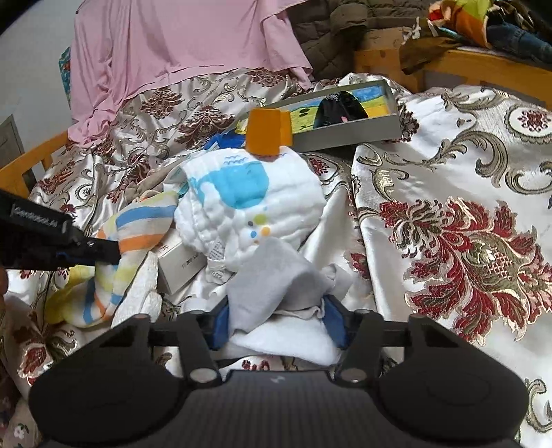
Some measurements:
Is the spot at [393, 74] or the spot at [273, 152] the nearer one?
the spot at [273, 152]
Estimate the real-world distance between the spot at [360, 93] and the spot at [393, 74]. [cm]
about 17.8cm
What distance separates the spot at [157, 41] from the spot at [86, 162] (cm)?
about 73.0cm
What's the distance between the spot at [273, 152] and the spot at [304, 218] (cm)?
about 6.3cm
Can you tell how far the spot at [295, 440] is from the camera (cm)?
about 3.6cm
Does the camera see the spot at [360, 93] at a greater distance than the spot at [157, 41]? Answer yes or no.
no
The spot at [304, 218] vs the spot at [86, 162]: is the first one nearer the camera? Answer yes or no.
yes
